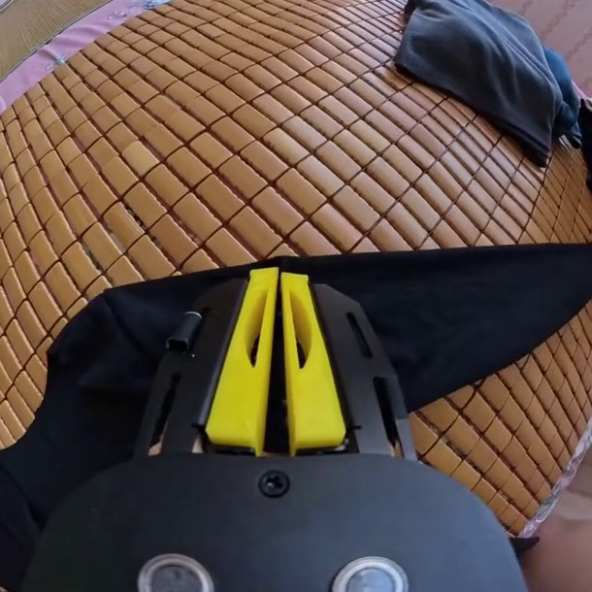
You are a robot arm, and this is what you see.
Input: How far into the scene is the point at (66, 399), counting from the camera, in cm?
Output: 18.8 cm
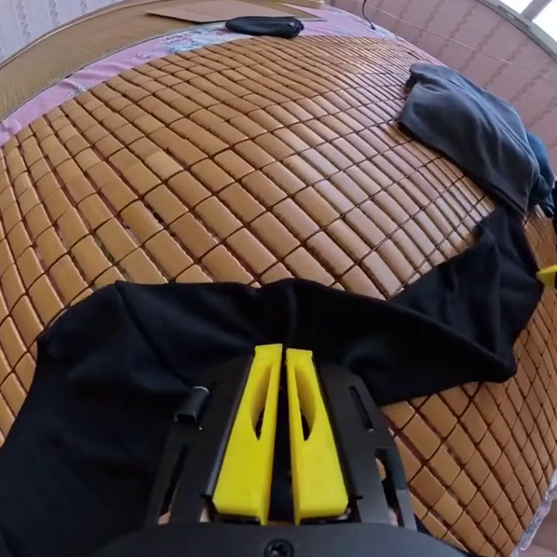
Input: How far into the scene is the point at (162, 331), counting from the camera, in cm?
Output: 18.8 cm
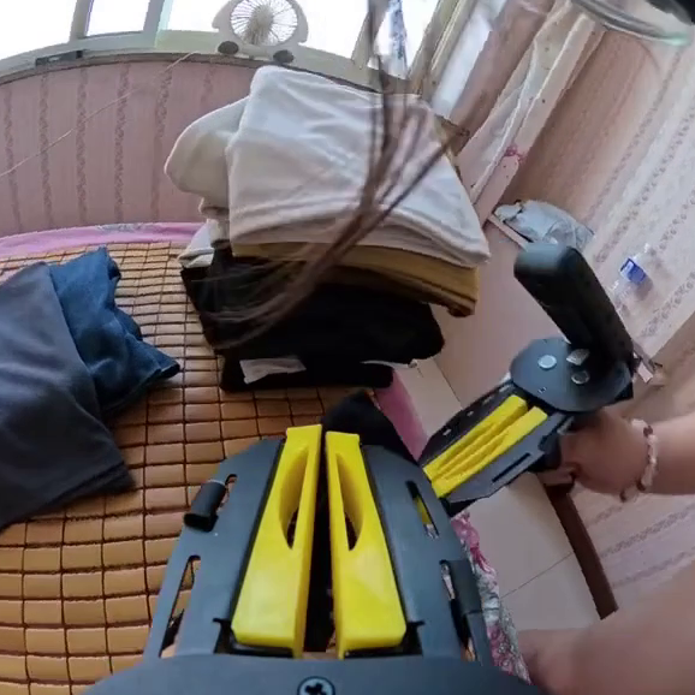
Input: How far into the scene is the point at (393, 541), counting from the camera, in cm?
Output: 7.1 cm
